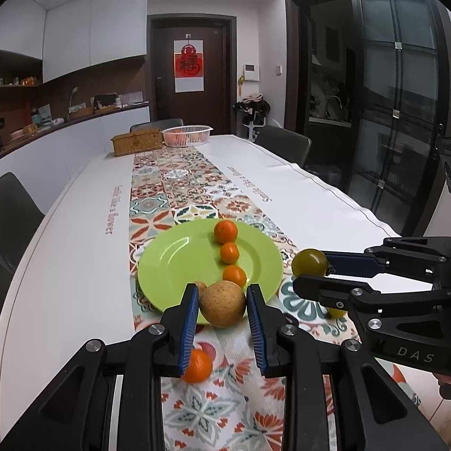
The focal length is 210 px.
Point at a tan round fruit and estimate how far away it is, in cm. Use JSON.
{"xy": [221, 301], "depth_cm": 11.6}
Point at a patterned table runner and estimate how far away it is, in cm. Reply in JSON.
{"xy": [235, 410], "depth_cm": 16.5}
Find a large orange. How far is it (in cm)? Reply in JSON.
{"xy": [200, 367], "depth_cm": 18.2}
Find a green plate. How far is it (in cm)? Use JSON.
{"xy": [183, 254], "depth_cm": 35.2}
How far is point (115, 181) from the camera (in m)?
0.66
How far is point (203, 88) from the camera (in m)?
2.03
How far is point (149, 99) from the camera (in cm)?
176.3
